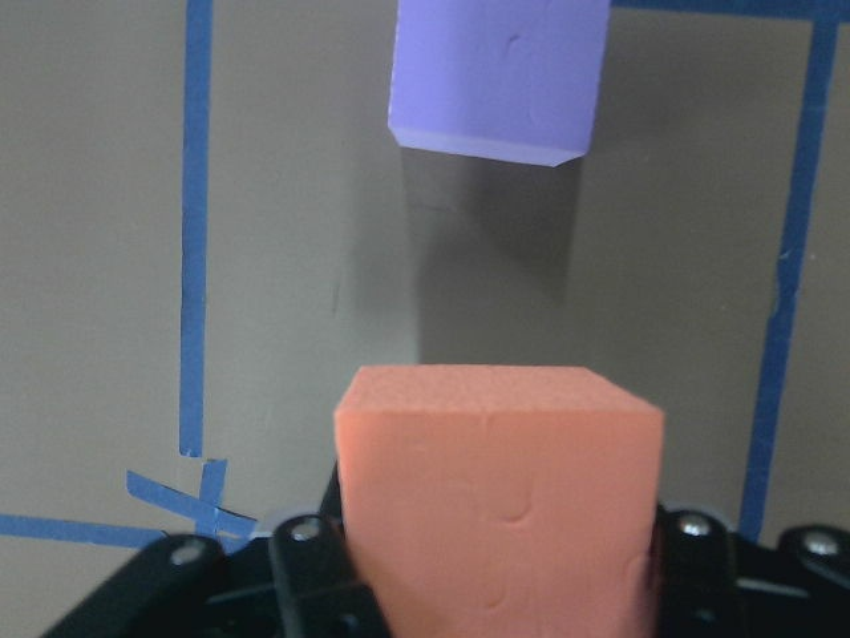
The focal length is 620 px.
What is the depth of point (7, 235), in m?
0.253
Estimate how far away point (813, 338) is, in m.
0.252
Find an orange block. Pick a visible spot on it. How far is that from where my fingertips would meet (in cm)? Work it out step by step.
Where the fingertips would meet: pixel (480, 467), depth ~ 15.9 cm
Orange block: pixel (500, 484), depth ~ 10.7 cm
Ahead = object depth - fingertip depth = 10.7 - 15.9 = -5.2 cm
Right of the fingertips ~ 0.0 cm
Down from the fingertips ~ -1.0 cm
Total distance = sqrt(ahead**2 + right**2 + down**2) = sqrt((-5.2)**2 + 0.0**2 + (-1.0)**2) = 5.3 cm
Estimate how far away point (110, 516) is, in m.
0.271
